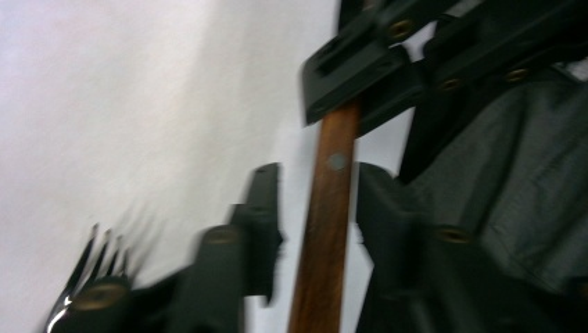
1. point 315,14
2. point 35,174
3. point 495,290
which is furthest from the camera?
point 315,14

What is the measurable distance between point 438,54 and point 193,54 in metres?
0.115

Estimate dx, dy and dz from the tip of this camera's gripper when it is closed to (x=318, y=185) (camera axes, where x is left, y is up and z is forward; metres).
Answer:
(0.003, 0.002, -0.027)

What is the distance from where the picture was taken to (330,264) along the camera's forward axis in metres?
0.096

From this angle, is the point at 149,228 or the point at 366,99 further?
the point at 149,228

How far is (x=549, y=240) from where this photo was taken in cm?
22.9

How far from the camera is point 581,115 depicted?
9.48 inches

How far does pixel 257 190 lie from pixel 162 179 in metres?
0.082

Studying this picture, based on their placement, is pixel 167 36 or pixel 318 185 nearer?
pixel 318 185

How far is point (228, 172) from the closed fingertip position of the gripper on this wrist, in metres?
0.059

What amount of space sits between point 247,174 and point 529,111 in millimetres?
245

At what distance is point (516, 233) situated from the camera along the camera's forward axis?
231mm

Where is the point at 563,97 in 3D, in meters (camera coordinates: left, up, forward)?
(-0.223, 0.057, 0.246)

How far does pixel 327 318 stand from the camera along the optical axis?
0.092 metres

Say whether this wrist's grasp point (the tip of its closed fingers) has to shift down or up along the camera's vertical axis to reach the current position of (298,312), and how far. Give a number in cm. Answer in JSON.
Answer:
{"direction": "down", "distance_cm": 3.8}

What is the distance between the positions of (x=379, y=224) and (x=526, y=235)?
0.220m

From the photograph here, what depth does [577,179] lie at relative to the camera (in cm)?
23.4

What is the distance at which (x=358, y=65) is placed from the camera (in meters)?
0.100

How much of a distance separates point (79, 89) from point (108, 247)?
3.02 inches

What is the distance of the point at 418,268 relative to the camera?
70 millimetres

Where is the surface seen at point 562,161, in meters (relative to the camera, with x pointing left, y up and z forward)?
(-0.213, 0.004, 0.237)

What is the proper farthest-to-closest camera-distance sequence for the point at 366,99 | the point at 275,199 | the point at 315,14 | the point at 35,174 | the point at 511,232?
the point at 511,232, the point at 315,14, the point at 35,174, the point at 366,99, the point at 275,199

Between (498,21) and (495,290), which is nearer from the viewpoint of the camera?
(495,290)

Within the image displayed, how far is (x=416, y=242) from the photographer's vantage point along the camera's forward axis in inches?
2.81

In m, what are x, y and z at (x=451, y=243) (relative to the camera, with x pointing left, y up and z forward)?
(-0.035, -0.017, 0.067)

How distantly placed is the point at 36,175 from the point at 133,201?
1.72 inches

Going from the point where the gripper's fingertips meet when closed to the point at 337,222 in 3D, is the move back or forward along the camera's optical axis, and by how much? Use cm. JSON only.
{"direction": "back", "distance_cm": 3.0}
